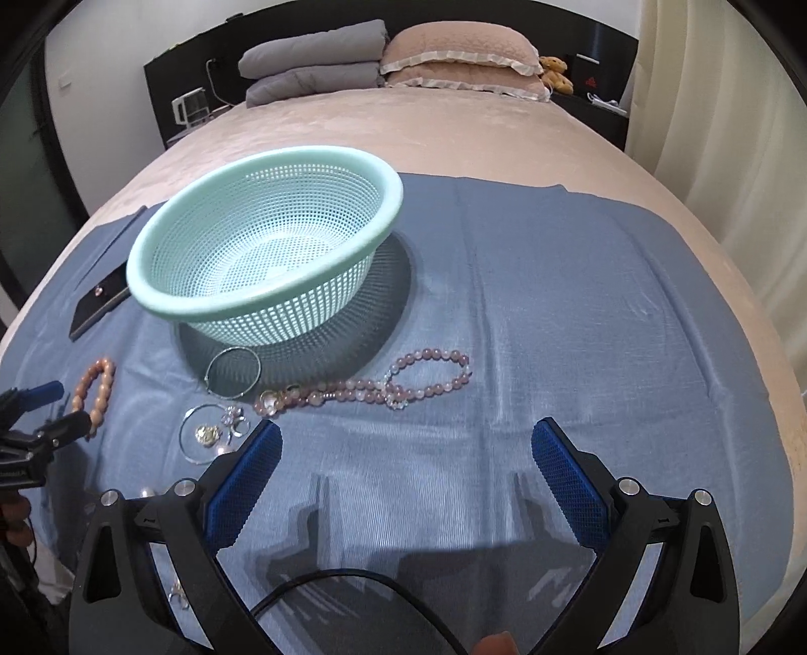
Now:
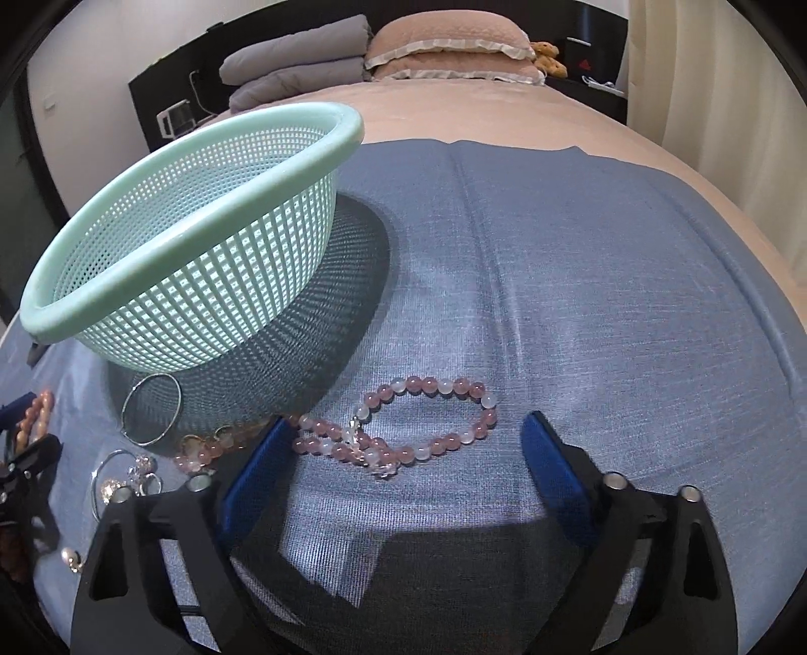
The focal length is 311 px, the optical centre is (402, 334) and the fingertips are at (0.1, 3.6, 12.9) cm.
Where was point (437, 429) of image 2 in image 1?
[437, 380]
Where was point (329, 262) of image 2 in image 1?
[369, 277]
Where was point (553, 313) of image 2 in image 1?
[517, 317]
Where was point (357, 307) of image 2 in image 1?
[390, 308]
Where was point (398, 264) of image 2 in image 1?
[417, 280]
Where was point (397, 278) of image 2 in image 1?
[416, 290]
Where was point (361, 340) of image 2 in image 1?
[394, 329]
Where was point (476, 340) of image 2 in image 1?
[465, 331]
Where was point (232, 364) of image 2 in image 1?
[298, 343]
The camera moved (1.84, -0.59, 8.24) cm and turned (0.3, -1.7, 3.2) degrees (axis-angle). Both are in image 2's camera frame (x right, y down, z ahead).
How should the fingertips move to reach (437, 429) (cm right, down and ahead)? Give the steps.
Same point in image 1: (437, 380)
Lens distortion: small
Corrected for the turn = (437, 380) rotated by (-0.3, 1.7, -3.2) degrees = (449, 380)
Shift in y = 380 - 429 = -49 px
Pixels from centre = 380 - 334 = 46 px
Depth = (focal length * move down - pixels from centre * move ahead) / shift = (311 * (-0.59) - 46 * 8.24) / (-49) = (-183.49 - 379.04) / (-49) = -562.53 / (-49) = 11.5 cm
Right of the camera = (x - centre x) * depth / focal length = (437 - 402) * 11.5 / 311 = 1.3 cm
Down from the camera = (y - centre y) * depth / focal length = (429 - 334) * 11.5 / 311 = 3.5 cm
Offset = (right, down, depth) - fingertips = (1.3, 3.5, 11.5) - (0.1, 3.6, 12.9) = (1.2, -0.1, -1.4) cm
Would closing now pinch that exact spot? yes
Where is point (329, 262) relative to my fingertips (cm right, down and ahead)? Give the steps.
Same point in image 1: (369, 277)
Lens distortion: small
Corrected for the turn = (369, 277) rotated by (-0.3, 1.7, -3.2) degrees = (375, 281)
Shift in x = 375 - 329 = 46 px
Pixels from centre = 375 - 402 = -27 px
Depth = (focal length * move right - pixels from centre * move ahead) / shift = (311 * 1.84 - (-27) * 8.24) / 46 = (572.24 - (-222.48)) / 46 = 794.72 / 46 = 17.3 cm
Right of the camera ≈ -4.2 cm
Down from the camera ≈ -4.2 cm
Offset = (right, down, depth) - fingertips = (-4.2, -4.2, 17.3) - (0.1, 3.6, 12.9) = (-4.3, -7.8, 4.4) cm
Would closing now pinch that exact spot? no
